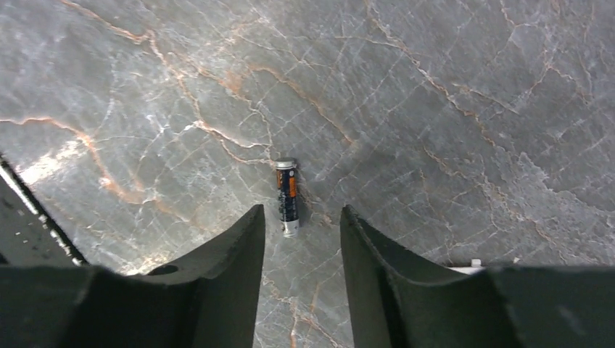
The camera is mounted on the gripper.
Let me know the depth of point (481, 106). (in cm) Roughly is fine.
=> Approx. 15 centimetres.
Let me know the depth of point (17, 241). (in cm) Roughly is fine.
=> Approx. 19 centimetres.
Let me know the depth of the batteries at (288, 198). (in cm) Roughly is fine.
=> Approx. 17 centimetres.
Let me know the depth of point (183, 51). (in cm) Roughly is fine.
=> Approx. 15 centimetres.
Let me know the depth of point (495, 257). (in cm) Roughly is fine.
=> Approx. 17 centimetres.
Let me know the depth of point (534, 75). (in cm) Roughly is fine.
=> Approx. 15 centimetres.
